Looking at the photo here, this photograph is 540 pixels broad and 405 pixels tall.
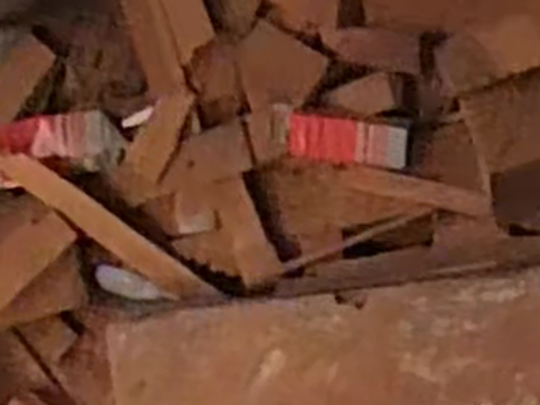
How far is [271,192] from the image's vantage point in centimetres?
106.5

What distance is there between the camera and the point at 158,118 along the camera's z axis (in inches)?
43.16

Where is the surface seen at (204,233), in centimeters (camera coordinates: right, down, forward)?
(-5.9, 2.8, 108.3)

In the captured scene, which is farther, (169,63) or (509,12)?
(169,63)

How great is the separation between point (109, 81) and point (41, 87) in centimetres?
6.8

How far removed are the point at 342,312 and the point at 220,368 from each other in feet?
0.376

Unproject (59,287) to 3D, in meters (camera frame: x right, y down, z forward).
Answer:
(-0.195, 0.079, 1.122)

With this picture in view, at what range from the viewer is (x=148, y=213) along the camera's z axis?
1.096 metres

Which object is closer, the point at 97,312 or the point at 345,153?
the point at 345,153

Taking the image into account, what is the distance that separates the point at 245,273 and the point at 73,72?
252mm

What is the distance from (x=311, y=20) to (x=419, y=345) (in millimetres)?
300

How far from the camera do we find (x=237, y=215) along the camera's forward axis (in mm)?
1077

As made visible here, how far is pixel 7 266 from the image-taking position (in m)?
1.129

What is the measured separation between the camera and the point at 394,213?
1.010 meters

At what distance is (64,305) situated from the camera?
1.126 meters

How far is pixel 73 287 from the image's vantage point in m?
1.126

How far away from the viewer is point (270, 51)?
3.455 ft

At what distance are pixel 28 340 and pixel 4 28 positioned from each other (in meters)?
0.292

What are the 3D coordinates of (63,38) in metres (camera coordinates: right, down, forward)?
(-0.193, -0.154, 1.113)

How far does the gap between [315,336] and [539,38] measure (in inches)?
12.13

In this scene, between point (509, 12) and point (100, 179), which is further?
point (100, 179)
